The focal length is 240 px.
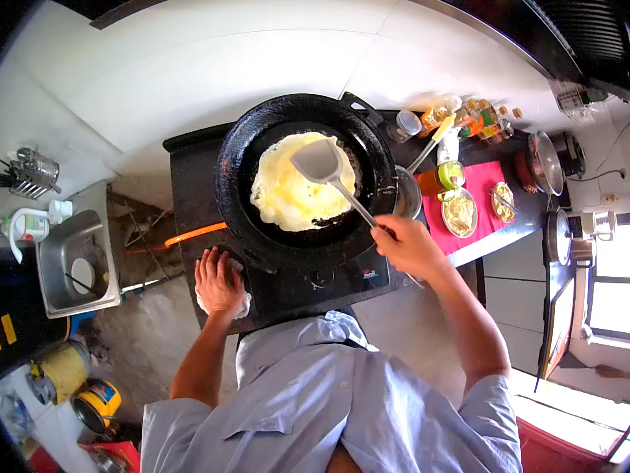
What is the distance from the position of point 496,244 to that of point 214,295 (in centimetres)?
100.5

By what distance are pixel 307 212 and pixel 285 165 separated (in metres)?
0.11

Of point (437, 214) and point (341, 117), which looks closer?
point (341, 117)

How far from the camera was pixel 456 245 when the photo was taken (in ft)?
2.40

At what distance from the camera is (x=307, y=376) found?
29.1 cm

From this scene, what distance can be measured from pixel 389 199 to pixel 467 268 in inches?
59.60

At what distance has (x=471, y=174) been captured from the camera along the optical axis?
2.543ft

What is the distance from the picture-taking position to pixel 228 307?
0.52 metres

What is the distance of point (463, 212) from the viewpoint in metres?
0.70

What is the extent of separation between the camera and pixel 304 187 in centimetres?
48.8

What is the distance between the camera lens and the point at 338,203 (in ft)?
1.65

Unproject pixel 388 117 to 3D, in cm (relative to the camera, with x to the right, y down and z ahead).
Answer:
(23.5, -39.1, 69.5)

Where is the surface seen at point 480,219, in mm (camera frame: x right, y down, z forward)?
(630, -68, 767)

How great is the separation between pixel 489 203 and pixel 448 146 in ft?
1.02

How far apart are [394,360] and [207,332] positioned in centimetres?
37.0

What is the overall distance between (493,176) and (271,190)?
900 millimetres

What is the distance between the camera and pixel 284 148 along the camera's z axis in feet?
1.59

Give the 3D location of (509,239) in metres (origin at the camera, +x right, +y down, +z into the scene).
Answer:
(0.835, 0.007, 0.798)

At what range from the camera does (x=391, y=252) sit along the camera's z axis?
0.36 meters
